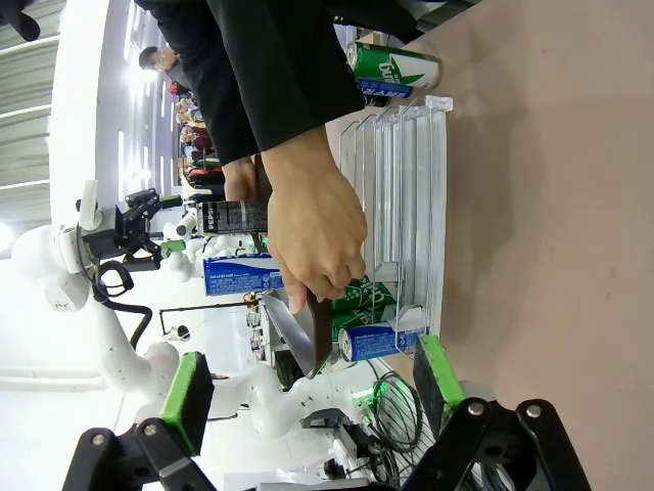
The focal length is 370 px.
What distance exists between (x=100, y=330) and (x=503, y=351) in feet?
2.41

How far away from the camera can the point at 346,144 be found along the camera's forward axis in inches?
33.02

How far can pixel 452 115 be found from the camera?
468 mm

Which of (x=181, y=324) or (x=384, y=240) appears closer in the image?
(x=384, y=240)

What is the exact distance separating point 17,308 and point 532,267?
15.212 ft

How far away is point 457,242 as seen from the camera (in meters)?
0.49

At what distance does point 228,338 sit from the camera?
3.08 m

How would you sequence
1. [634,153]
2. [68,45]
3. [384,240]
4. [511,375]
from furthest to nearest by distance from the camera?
[68,45] → [384,240] → [511,375] → [634,153]

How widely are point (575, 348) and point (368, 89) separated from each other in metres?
0.45

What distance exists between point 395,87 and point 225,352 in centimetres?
286.5

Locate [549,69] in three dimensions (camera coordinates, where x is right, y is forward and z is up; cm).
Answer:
(22.7, 30.0, 18.9)

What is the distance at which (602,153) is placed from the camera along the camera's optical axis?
26.2 centimetres

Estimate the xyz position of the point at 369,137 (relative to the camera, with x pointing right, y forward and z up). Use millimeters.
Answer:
(84, 721, 233)

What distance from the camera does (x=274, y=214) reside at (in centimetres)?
34.3

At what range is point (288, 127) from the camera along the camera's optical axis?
311 mm

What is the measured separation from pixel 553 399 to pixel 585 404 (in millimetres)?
44

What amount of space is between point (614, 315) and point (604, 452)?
0.14 meters

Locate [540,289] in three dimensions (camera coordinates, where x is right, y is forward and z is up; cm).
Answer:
(22.7, 35.2, -3.9)

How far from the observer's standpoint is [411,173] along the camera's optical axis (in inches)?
22.72

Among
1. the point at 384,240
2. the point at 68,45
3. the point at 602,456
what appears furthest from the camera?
the point at 68,45

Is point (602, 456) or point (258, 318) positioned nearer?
point (602, 456)

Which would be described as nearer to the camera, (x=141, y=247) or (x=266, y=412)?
(x=141, y=247)

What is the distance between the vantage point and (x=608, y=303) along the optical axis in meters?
0.27
